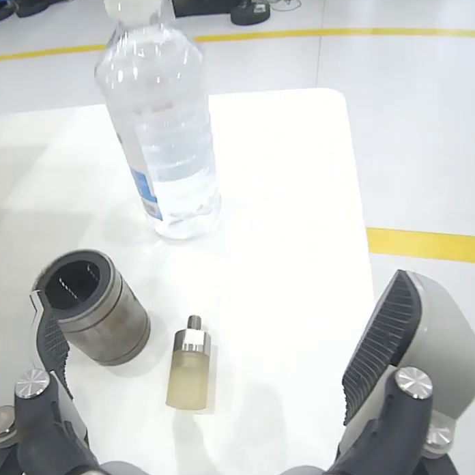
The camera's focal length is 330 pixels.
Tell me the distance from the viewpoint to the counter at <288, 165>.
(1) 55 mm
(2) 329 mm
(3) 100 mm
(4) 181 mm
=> (2)
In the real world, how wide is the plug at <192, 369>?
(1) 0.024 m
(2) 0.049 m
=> (1)
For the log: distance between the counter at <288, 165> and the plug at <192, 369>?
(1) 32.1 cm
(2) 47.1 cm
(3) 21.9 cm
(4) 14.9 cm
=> (3)
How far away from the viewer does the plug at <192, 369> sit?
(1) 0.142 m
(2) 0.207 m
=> (2)
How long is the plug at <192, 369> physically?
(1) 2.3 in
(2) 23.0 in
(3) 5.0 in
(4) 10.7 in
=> (1)
